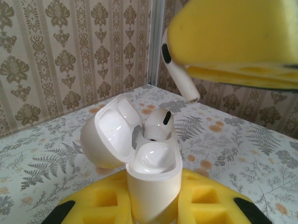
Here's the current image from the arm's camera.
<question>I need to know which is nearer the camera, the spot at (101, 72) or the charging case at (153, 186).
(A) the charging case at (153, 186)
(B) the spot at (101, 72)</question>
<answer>(A)</answer>
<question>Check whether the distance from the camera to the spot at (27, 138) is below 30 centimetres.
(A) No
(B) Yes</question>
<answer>(A)</answer>
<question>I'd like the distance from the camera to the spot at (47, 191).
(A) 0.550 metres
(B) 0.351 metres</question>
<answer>(B)</answer>
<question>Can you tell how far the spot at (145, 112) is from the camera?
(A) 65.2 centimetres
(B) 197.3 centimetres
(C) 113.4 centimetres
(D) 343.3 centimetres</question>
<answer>(A)</answer>
